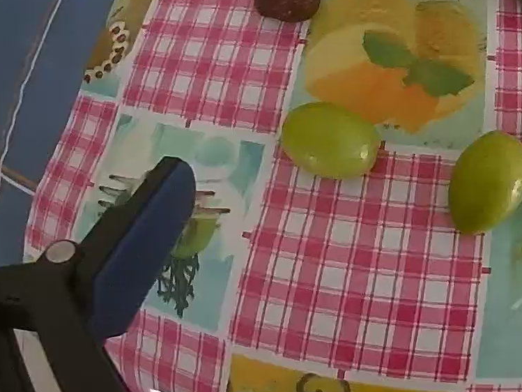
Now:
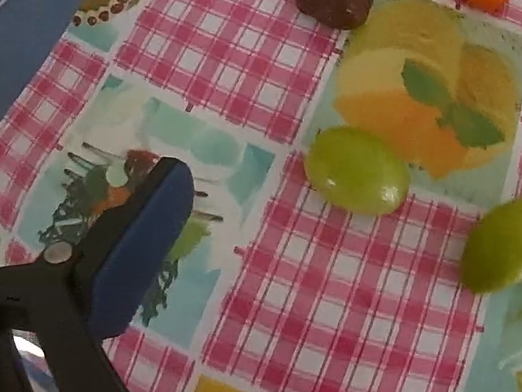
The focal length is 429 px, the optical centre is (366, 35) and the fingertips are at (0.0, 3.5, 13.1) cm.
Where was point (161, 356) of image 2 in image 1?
[197, 343]
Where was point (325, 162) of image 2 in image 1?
[295, 139]
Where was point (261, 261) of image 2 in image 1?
[267, 241]
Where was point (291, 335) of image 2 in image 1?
[303, 303]
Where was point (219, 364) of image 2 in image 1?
[245, 341]
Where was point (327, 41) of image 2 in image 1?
[291, 35]
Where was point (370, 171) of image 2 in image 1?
[336, 138]
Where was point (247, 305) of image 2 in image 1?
[260, 283]
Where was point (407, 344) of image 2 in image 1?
[413, 296]
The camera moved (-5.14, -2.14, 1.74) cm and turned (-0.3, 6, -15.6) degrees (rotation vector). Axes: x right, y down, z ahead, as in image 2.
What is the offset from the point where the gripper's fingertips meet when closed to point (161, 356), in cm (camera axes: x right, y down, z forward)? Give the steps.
In image 1: (197, 343)
Lens distortion: too large to triangulate
Depth ~ 14.4 cm
Right of the camera ~ -9.8 cm
Down from the camera ~ 15.3 cm
Offset = (right, down, depth) - fingertips = (-9.8, 15.3, 14.4) - (0.0, 3.5, 13.1) = (-9.8, 11.8, 1.3) cm
If I closed now, would that point be between the fingertips? no
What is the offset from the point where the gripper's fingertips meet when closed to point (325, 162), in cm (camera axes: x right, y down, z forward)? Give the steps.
In image 1: (295, 139)
Lens distortion: small
Without the rotation = (295, 139) rotated by (0.3, -6, 15.6) degrees = (223, 110)
Disparity in x = 223 - 325 = -102 px
Pixels from centre = 223 - 366 = -143 px
Depth = (focal length * move right - pixels from centre * move ahead) / disparity = (429 * (-5.14) - (-143) * 1.74) / (-102) = (-2205.06 - (-248.82)) / (-102) = -1956.24 / (-102) = 19.2 cm
Right of the camera ~ -1.9 cm
Down from the camera ~ 5.9 cm
Offset = (right, down, depth) - fingertips = (-1.9, 5.9, 19.2) - (0.0, 3.5, 13.1) = (-1.9, 2.4, 6.1) cm
If I closed now, would that point be between the fingertips? no
